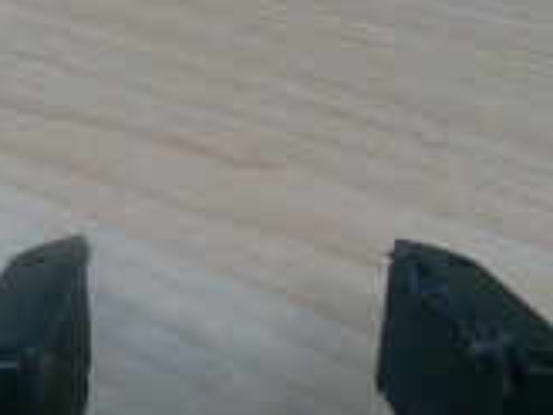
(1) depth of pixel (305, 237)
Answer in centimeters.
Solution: 14.3 centimeters.
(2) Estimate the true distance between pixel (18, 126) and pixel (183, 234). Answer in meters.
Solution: 0.046 meters.
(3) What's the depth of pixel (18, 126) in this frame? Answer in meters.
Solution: 0.154 meters.
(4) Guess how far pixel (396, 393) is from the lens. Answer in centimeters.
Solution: 9.5 centimeters.
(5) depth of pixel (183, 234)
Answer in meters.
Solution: 0.141 meters.
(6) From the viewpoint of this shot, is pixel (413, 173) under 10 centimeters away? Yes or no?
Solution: No.
